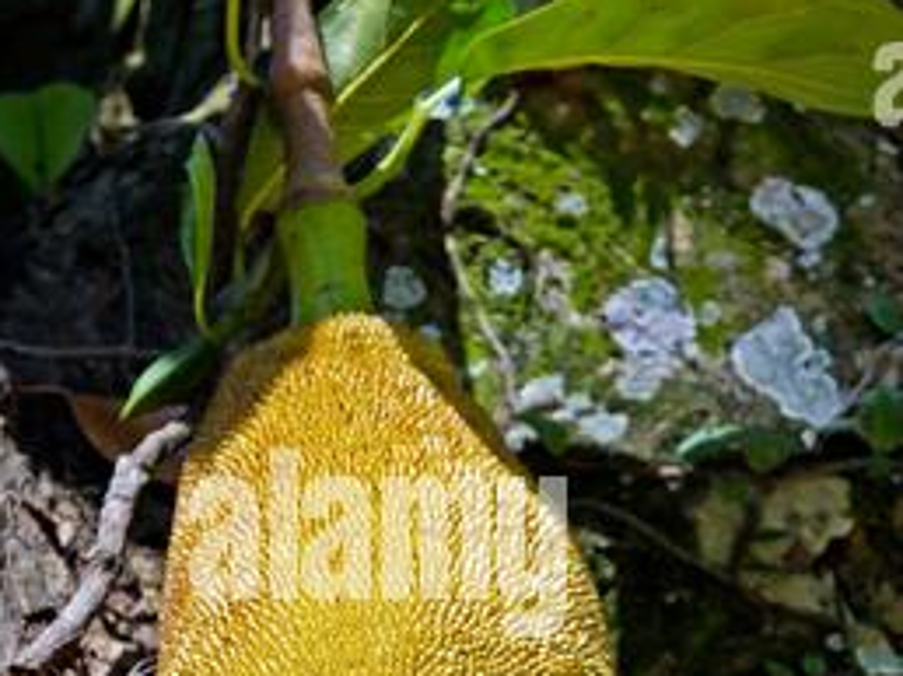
Prompt: Jaw opening for the tree branch at 103,548 (cm)? Digits only.
Response: 1

